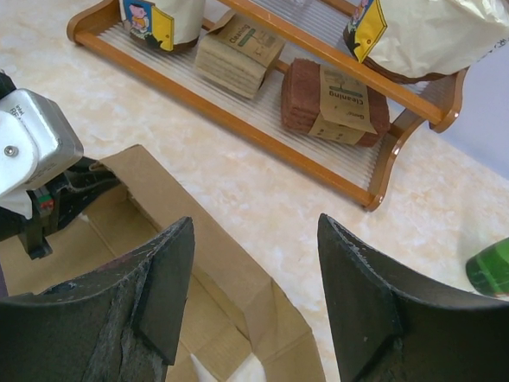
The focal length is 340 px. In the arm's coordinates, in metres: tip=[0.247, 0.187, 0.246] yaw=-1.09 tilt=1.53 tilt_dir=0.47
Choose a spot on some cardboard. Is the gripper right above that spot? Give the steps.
Cardboard: at (218, 315)
Going straight down, the gripper lands at: (190, 337)
Gap right in the picture ≈ 0.025 m
Gap up in the picture ≈ 0.023 m
Picture right, in the arm's axes = (cos(yaw), sin(yaw)) = (cos(-1.09), sin(-1.09)) = (0.462, -0.887)
Picture up, in the arm's axes = (-sin(yaw), cos(yaw)) = (0.887, 0.462)
Move = gap right × picture right + gap up × picture up = 0.025 × (0.462, -0.887) + 0.023 × (0.887, 0.462) = (0.032, -0.012) m
Target = tip + move = (0.247, 0.187) + (0.032, -0.012) = (0.279, 0.175) m
Length of the move = √(0.032² + (-0.012)²) = 0.034 m
Lined up (within 0.02 m)? 0.034 ≥ 0.02, so no
